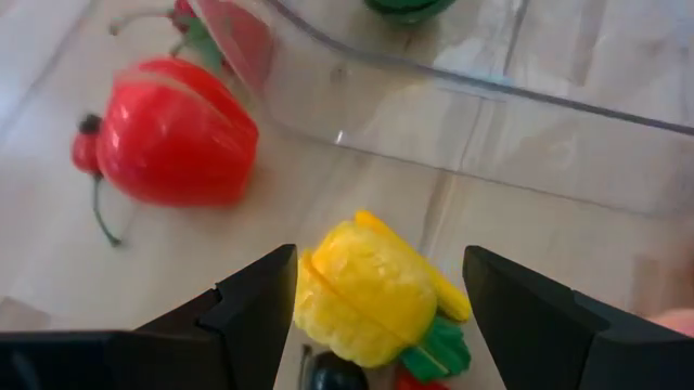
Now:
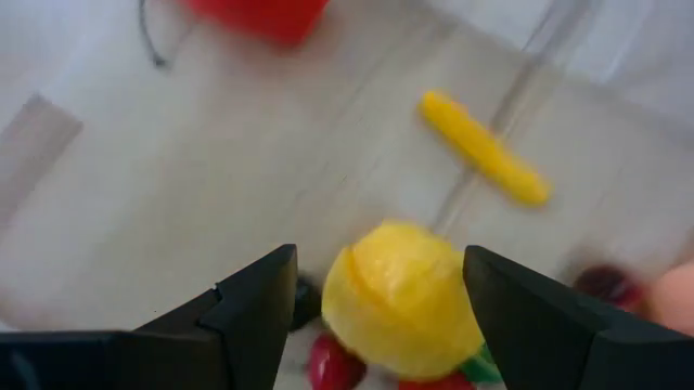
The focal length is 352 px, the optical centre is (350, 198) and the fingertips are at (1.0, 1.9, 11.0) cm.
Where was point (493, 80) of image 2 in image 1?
[414, 193]
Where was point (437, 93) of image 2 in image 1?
[368, 211]
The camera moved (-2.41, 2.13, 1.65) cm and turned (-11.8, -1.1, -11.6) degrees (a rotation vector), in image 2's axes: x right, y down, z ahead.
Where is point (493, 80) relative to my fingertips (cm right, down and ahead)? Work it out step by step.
Same point in image 1: (414, 193)
Lens distortion: small
With the camera's turn undone = (414, 193) rotated by (11.8, 1.1, 11.6) degrees = (430, 134)
Disparity in x = 430 - 493 = -63 px
Pixels from centre = 430 - 350 = 80 px
Depth = (focal length * move right - pixels from centre * move ahead) / disparity = (352 * (-2.41) - 80 * 1.65) / (-63) = (-848.32 - 132) / (-63) = -980.32 / (-63) = 15.6 cm
Right of the camera = (x - centre x) * depth / focal length = (493 - 350) * 15.6 / 352 = 6.3 cm
Down from the camera = (y - centre y) * depth / focal length = (80 - 198) * 15.6 / 352 = -5.2 cm
From the fingertips = (right, down, depth) - fingertips = (6.3, -5.2, 15.6) - (1.0, 1.9, 11.0) = (5.3, -7.1, 4.6) cm
Between the fingers? no
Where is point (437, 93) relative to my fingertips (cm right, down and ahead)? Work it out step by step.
Same point in image 1: (368, 211)
Lens distortion: small
With the camera's turn undone = (368, 211) rotated by (11.8, 1.1, 11.6) degrees = (379, 143)
Disparity in x = 379 - 437 = -58 px
Pixels from centre = 379 - 350 = 29 px
Depth = (focal length * move right - pixels from centre * move ahead) / disparity = (352 * (-2.41) - 29 * 1.65) / (-58) = (-848.32 - 47.85) / (-58) = -896.17 / (-58) = 15.5 cm
Right of the camera = (x - centre x) * depth / focal length = (437 - 350) * 15.5 / 352 = 3.8 cm
Down from the camera = (y - centre y) * depth / focal length = (93 - 198) * 15.5 / 352 = -4.6 cm
From the fingertips = (right, down, depth) - fingertips = (3.8, -4.6, 15.5) - (1.0, 1.9, 11.0) = (2.8, -6.5, 4.5) cm
Between the fingers? no
